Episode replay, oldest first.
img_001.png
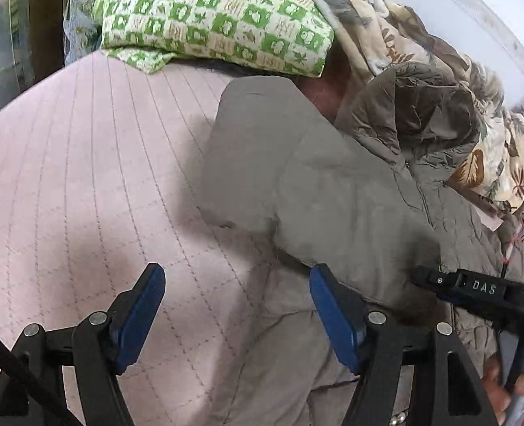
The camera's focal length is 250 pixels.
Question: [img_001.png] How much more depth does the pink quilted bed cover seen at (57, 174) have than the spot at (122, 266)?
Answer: Roughly 1.2 in

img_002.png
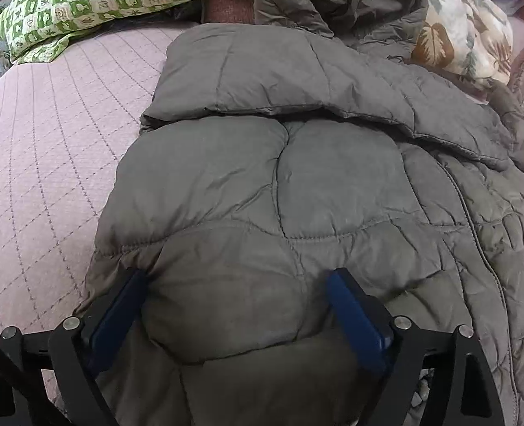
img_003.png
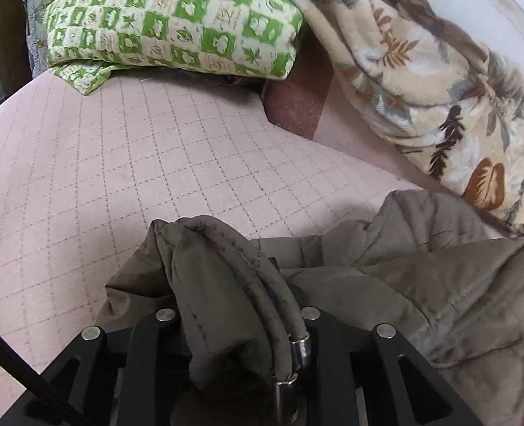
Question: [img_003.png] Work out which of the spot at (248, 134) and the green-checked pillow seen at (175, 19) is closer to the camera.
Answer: The green-checked pillow seen at (175, 19)

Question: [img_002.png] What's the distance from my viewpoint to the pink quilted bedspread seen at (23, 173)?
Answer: Roughly 5.7 in

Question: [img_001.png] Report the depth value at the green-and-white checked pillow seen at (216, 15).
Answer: Roughly 12.9 in

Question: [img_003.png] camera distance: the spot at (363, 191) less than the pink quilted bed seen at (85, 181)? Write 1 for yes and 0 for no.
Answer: 0

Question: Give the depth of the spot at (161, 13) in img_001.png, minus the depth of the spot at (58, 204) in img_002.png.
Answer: 7.6 in

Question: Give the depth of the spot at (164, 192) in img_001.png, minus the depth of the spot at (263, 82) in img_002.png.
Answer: 3.9 in

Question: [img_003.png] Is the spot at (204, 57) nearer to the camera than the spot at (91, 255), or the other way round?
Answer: The spot at (91, 255)

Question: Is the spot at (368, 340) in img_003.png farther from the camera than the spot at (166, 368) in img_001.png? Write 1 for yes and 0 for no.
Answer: 0

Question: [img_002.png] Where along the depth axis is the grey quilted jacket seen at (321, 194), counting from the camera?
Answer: Roughly 4.7 in

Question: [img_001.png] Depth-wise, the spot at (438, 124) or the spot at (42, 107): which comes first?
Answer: The spot at (42, 107)

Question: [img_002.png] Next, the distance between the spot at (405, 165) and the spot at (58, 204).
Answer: Roughly 9.8 in

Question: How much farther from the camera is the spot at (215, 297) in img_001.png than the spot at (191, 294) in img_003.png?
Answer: 4.4 in

